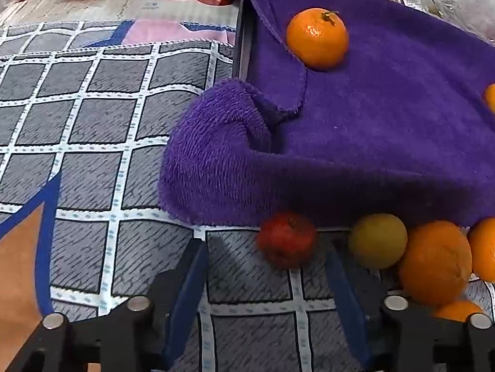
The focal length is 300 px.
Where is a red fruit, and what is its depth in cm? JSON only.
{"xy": [286, 239], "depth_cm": 11.5}
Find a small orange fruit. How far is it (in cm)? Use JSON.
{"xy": [315, 35], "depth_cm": 17.3}
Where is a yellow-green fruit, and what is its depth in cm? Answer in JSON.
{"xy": [377, 237], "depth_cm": 11.9}
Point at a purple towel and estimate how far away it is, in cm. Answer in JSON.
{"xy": [396, 132], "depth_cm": 18.0}
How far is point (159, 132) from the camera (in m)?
0.145
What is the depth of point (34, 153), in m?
0.129
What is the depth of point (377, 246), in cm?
11.8
